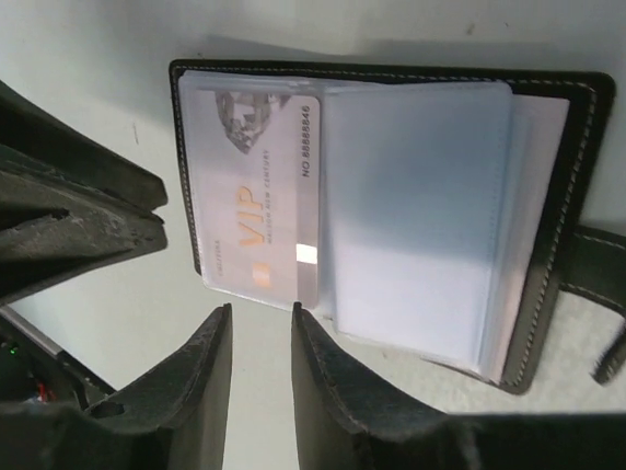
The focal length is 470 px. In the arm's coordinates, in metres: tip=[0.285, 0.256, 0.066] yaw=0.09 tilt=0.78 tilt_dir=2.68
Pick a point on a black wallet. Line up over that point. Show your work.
Black wallet: pixel (591, 263)
Going straight down, the gripper lands at: (332, 266)
Offset right in the picture: about 0.076 m
Offset up in the picture: about 0.024 m
Picture right, in the arm's axes = (cos(yaw), sin(yaw)) = (cos(0.09), sin(0.09)) = (0.996, 0.090)
Picture up, in the arm's axes = (-sin(yaw), cos(yaw)) = (-0.090, 0.996)
Move = offset right * picture right + offset up * picture up = 0.076 * (0.996, 0.090) + 0.024 * (-0.090, 0.996) = (0.074, 0.031) m
Goal = tip + move = (0.285, 0.256) + (0.074, 0.031) = (0.359, 0.287) m
Length of the move = sqrt(0.074^2 + 0.031^2) = 0.080 m
Lined up already (within 0.02 m)? 0.080 >= 0.02, so no
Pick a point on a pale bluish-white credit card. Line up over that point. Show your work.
Pale bluish-white credit card: pixel (250, 128)
Going straight down, the gripper lands at: (332, 266)
Offset right in the picture: about -0.037 m
Offset up in the picture: about 0.047 m
Picture right, in the arm's axes = (cos(yaw), sin(yaw)) = (cos(0.09), sin(0.09)) = (0.996, 0.090)
Picture up, in the arm's axes = (-sin(yaw), cos(yaw)) = (-0.090, 0.996)
Move = offset right * picture right + offset up * picture up = -0.037 * (0.996, 0.090) + 0.047 * (-0.090, 0.996) = (-0.041, 0.043) m
Goal = tip + move = (0.285, 0.256) + (-0.041, 0.043) = (0.244, 0.299) m
Length of the move = sqrt((-0.041)^2 + 0.043^2) = 0.059 m
Lined up already (within 0.02 m)? 0.059 >= 0.02, so no
